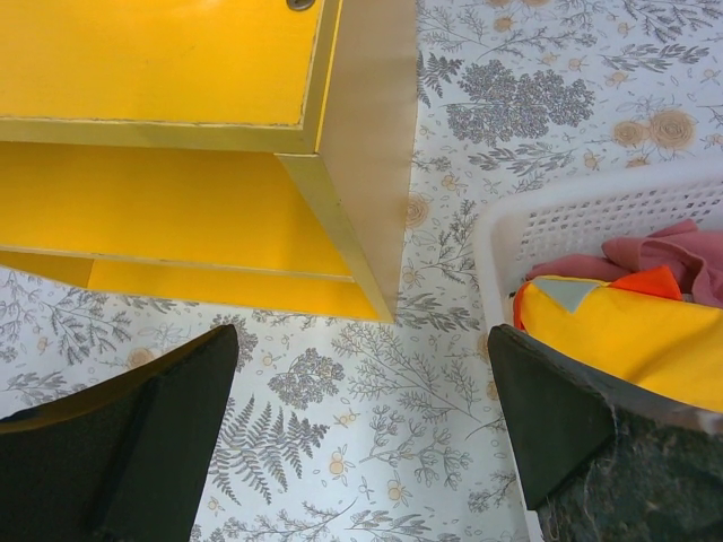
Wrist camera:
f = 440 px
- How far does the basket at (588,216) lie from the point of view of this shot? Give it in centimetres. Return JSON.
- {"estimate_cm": 36}
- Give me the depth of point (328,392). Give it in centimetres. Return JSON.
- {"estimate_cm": 43}
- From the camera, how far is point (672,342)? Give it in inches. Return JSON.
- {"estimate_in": 12}
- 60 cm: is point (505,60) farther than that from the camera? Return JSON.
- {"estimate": false}
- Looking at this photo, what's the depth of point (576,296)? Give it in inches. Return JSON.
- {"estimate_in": 12}
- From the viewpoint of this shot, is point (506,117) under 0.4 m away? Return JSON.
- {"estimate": false}
